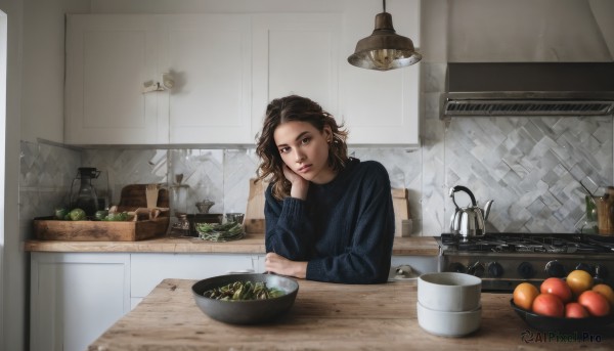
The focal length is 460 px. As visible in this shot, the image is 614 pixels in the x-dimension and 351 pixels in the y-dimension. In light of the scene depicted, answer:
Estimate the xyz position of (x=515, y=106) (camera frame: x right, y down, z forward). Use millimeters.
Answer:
(1336, -440, 2961)

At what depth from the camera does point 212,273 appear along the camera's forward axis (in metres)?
2.58

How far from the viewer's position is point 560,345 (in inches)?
37.4

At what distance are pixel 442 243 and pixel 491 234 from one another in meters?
0.52

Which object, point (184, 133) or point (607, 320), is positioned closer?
point (607, 320)

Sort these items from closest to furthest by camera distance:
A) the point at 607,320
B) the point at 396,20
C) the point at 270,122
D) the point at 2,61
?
the point at 607,320, the point at 270,122, the point at 2,61, the point at 396,20

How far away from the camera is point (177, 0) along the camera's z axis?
3.11 metres

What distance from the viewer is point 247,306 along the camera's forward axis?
1.01 meters

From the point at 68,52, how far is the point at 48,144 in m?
0.59

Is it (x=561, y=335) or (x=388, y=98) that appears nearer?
(x=561, y=335)

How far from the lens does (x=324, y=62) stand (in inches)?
111

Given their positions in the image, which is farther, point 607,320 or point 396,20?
point 396,20

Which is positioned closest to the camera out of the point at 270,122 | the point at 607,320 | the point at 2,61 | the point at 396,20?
the point at 607,320

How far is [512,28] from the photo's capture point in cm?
315

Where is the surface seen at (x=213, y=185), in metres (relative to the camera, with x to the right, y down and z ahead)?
(-0.65, 0.07, 3.21)

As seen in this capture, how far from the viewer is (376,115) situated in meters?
2.82

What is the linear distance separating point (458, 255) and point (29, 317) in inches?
93.9

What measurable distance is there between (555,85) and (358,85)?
3.74ft

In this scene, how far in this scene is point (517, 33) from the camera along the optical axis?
3.15m

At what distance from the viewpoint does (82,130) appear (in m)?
2.91

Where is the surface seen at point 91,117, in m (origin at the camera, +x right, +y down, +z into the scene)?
(-1.36, -0.37, 2.91)

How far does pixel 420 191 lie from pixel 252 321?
2288 mm

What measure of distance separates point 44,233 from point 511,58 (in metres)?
3.13
